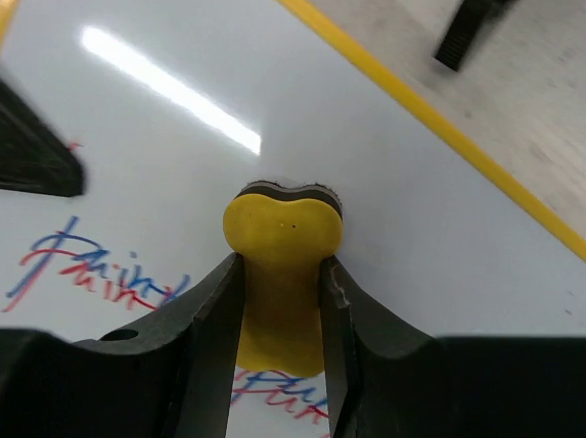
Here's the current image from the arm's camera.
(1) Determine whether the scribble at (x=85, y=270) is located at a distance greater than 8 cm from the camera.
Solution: Yep
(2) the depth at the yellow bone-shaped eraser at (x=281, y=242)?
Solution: 13 cm
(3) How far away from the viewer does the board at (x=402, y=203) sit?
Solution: 15 cm
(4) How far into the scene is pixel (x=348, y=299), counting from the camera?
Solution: 10 cm
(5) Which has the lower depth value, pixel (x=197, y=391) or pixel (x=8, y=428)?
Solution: Pixel (x=8, y=428)
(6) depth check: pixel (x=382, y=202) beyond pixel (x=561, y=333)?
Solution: Nope
